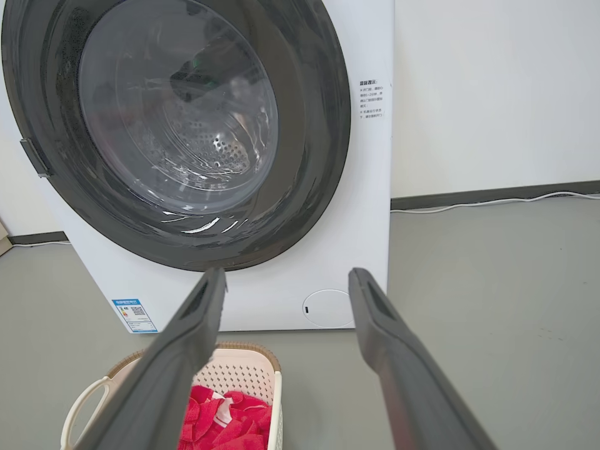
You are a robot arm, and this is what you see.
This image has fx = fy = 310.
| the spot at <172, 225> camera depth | 58 cm. |
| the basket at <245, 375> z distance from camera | 54 cm. |
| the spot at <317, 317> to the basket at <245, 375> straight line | 23 cm. |
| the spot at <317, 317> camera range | 72 cm. |
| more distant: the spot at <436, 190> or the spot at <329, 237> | The spot at <436, 190>. |
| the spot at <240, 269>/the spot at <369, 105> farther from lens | The spot at <240, 269>. |
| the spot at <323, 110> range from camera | 48 cm. |
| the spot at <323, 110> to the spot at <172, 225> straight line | 34 cm. |
